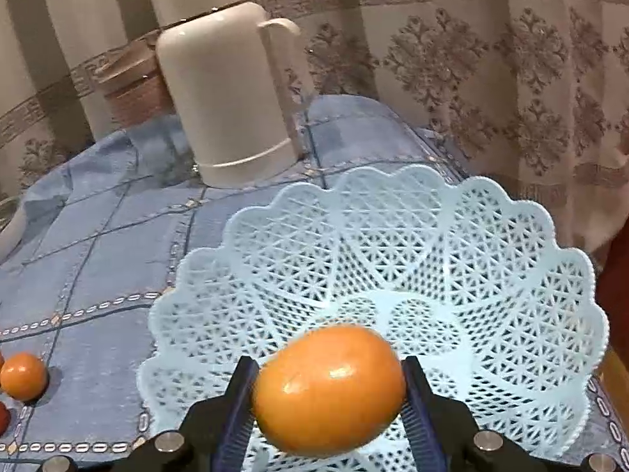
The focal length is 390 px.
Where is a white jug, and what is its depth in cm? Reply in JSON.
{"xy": [220, 53], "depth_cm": 31.8}
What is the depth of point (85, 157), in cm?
50.8
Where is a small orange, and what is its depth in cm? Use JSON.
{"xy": [25, 376], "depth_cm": 22.1}
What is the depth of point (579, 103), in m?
0.604
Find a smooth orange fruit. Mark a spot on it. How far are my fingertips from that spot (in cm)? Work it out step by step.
Where the fingertips would meet: pixel (328, 377), depth ≈ 12.9 cm
Smooth orange fruit: pixel (327, 393), depth ≈ 9.1 cm
Ahead = object depth − fingertip depth = 9.1 − 12.9 = -3.8 cm
Right of the fingertips ≈ 0.0 cm
Down from the fingertips ≈ -0.7 cm
Distance = √(ahead² + right² + down²) = √((-3.8)² + 0.0² + (-0.7)²) = 3.9 cm
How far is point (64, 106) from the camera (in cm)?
53.2
